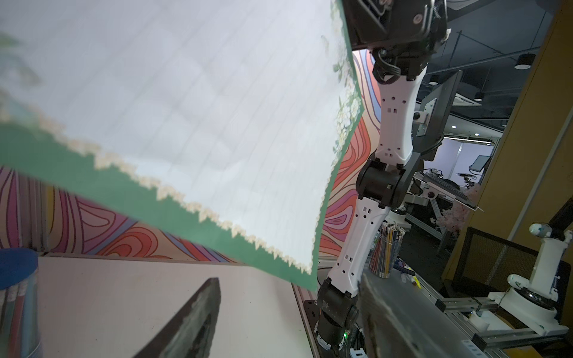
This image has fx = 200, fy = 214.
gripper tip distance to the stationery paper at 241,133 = 3 inches.
